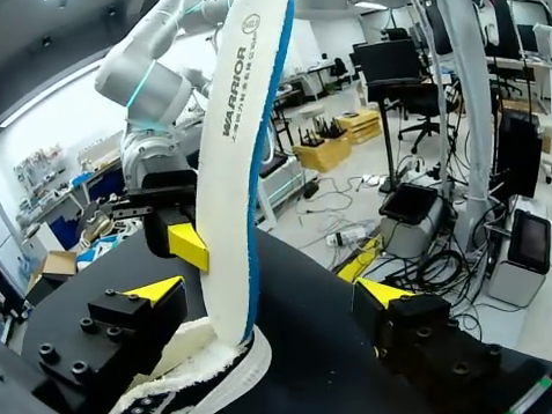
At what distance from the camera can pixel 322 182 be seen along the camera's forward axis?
2091 millimetres

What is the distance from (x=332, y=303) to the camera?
251 millimetres

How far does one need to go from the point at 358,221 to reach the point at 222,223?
1.491 meters

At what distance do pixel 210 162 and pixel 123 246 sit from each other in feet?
1.800

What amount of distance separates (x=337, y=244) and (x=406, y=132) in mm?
1653

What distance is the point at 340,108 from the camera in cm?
393.3

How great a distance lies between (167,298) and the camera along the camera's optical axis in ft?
0.287

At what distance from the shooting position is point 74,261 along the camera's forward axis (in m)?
1.068

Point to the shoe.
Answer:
(182, 393)

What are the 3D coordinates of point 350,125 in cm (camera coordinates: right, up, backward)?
(79.2, 86.1, -241.9)

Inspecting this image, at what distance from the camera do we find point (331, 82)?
18.790 ft

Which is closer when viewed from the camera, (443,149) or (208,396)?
(208,396)

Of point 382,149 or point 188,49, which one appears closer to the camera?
point 382,149

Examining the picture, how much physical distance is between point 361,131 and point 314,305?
2588 mm

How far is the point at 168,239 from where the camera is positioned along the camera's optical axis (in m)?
0.181

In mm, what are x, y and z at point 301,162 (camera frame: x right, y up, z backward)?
(249, 434, -2355)

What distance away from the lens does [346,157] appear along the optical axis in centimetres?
232.6

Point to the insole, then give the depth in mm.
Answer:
(240, 145), 116 mm

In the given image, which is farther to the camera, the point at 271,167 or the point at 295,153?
the point at 295,153
